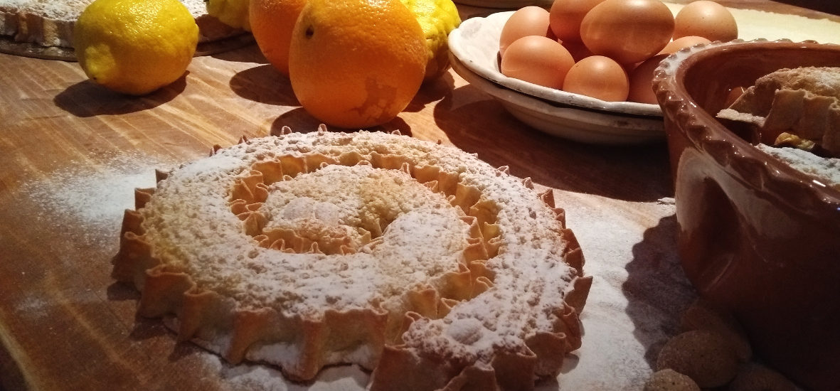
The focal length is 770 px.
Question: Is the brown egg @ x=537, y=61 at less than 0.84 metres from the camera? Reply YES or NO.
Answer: YES

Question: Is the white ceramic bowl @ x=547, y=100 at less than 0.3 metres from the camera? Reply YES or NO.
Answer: NO

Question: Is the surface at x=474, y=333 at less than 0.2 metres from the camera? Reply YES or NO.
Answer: NO

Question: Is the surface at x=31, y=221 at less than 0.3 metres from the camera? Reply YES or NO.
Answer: NO

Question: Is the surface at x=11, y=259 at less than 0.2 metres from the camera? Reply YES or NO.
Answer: NO

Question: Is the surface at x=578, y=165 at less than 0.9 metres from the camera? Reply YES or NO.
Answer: YES

